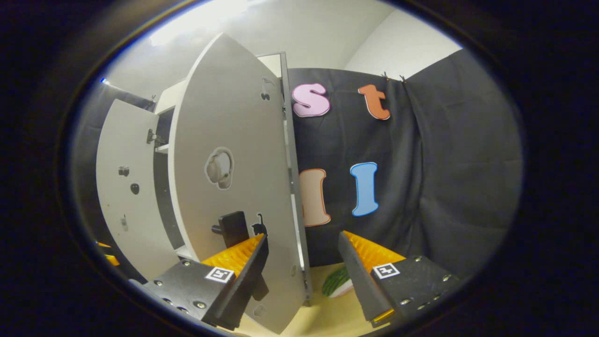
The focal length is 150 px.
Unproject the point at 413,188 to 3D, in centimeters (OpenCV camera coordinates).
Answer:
(70.4, 11.5, 73.6)

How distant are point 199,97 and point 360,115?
804 millimetres

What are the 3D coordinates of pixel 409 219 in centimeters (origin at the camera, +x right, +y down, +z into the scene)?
(71.2, 34.8, 74.2)

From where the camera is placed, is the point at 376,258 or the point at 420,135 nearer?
the point at 376,258

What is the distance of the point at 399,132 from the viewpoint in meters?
0.738

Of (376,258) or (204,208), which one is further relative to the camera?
(204,208)

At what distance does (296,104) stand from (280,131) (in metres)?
0.478

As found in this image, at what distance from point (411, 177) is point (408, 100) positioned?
61.4 centimetres

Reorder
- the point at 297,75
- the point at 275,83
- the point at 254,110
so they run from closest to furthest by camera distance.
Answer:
the point at 254,110, the point at 275,83, the point at 297,75

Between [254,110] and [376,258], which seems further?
[254,110]

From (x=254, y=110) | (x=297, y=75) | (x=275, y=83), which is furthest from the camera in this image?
(x=297, y=75)

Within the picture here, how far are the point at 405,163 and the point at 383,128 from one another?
263mm

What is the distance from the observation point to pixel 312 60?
1.610 meters

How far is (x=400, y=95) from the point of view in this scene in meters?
0.739

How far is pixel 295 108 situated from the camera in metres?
0.707

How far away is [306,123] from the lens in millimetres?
711

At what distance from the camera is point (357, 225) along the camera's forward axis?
72.9 cm

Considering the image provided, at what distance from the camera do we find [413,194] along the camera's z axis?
0.737 metres

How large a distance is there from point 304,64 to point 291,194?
233.2 cm

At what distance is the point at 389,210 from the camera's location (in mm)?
733

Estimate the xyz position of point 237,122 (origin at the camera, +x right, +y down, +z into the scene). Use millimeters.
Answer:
(-86, -77, 183)

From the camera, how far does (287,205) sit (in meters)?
0.320

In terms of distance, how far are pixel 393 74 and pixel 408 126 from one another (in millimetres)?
642
